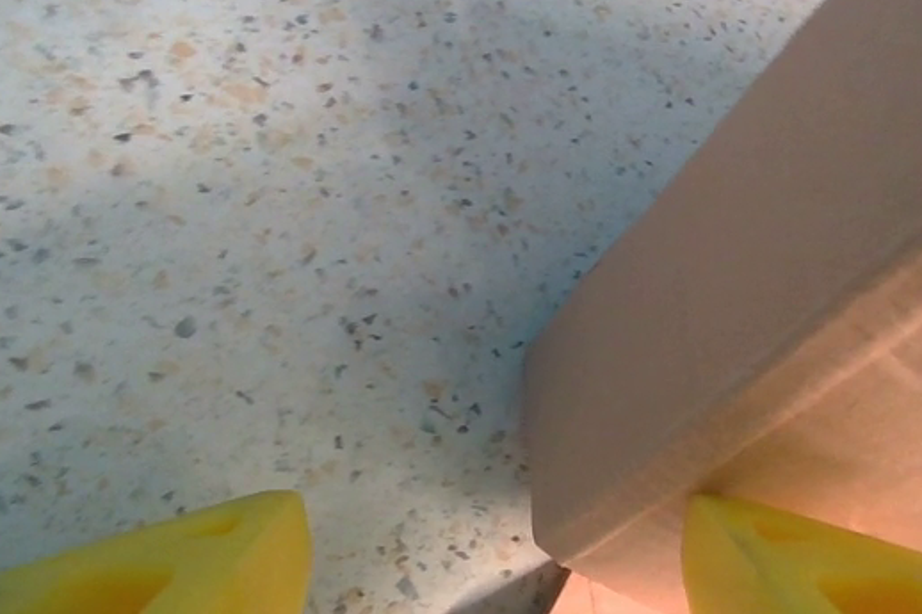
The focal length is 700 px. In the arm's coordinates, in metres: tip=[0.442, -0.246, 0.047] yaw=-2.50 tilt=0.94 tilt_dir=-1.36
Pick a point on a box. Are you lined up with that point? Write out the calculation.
Box: at (816, 337)
Spot straight below the gripper: (401, 527)
Offset right in the picture ≈ 0.012 m
Offset up in the picture ≈ 0.018 m
Picture right, in the arm's axes = (cos(yaw), sin(yaw)) = (cos(-2.50), sin(-2.50)) = (-0.801, -0.598)
Picture up, in the arm's axes = (-sin(yaw), cos(yaw)) = (0.598, -0.801)
Move = offset right × picture right + offset up × picture up = 0.012 × (-0.801, -0.598) + 0.018 × (0.598, -0.801) = (0.001, -0.022) m
Goal = tip + move = (0.442, -0.246) + (0.001, -0.022) = (0.443, -0.268) m
Distance to move = √(0.001² + (-0.022)²) = 0.022 m
Lined up (within 0.02 m)? 0.022 ≥ 0.02, so no
